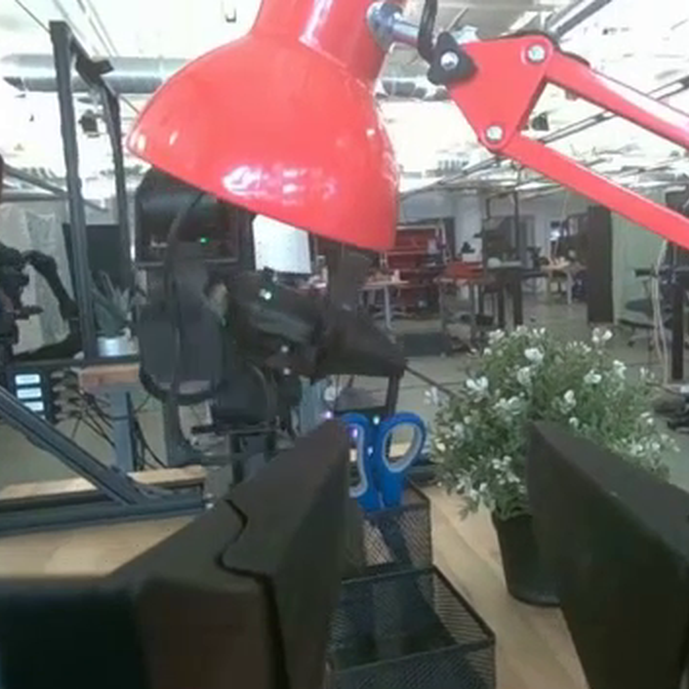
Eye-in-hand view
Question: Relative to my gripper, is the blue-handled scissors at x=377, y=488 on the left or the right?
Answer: left

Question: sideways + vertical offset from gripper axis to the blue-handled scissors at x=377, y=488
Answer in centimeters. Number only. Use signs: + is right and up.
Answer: (-1.7, -20.3)

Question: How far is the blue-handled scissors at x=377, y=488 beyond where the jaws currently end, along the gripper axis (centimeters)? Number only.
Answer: 30.2

